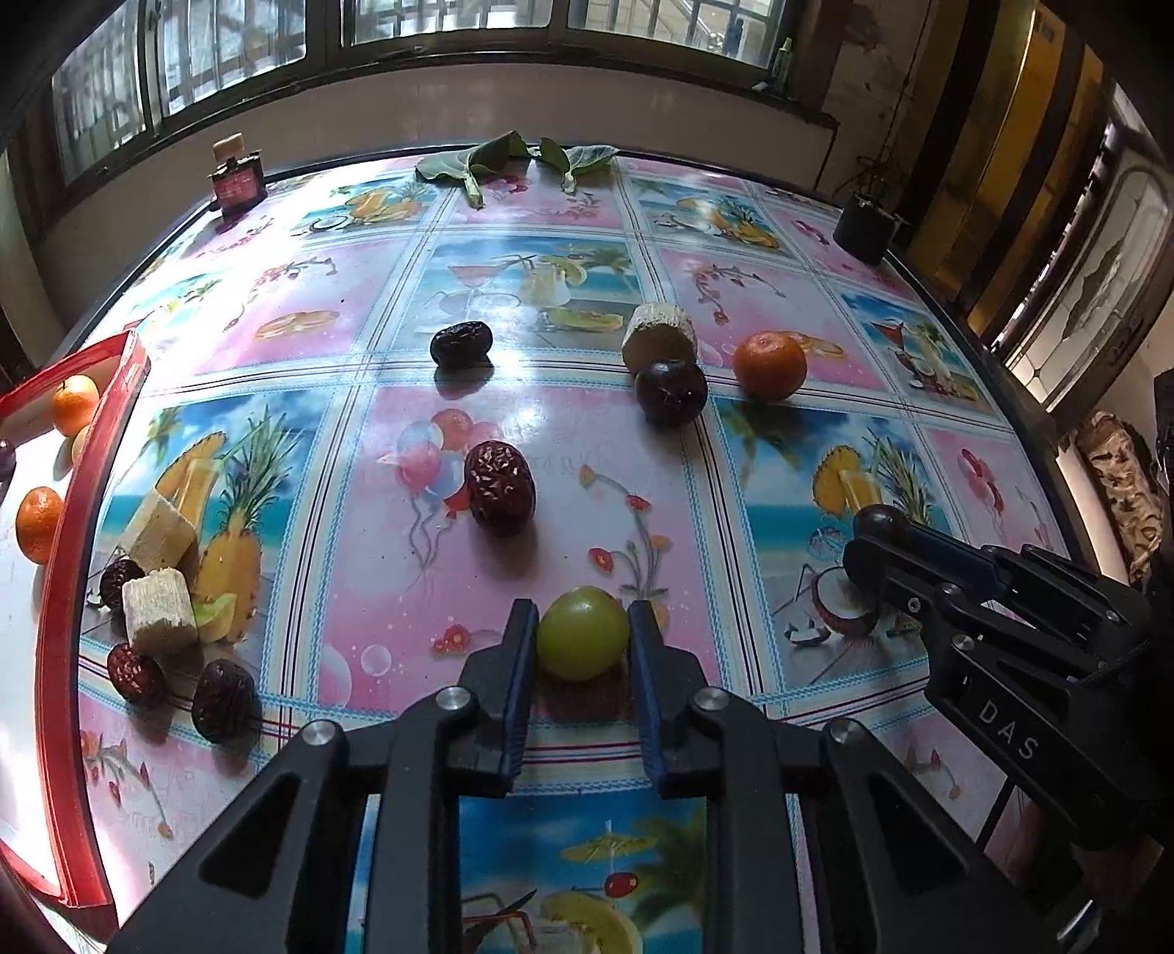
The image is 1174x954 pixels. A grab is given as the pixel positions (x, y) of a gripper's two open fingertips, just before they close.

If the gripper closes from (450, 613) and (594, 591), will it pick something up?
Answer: No

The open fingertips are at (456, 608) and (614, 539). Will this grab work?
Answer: No

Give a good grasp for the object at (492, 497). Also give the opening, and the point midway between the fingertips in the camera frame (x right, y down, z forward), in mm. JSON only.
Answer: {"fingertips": [[436, 509], [564, 488]], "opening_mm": 43, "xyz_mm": [-27, 1, 148]}

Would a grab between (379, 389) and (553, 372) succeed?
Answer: No

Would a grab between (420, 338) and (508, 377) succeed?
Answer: Yes

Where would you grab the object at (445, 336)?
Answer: [[401, 346], [531, 365]]

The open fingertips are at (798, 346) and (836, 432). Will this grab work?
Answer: No

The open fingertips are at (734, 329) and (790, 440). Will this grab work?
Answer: Yes

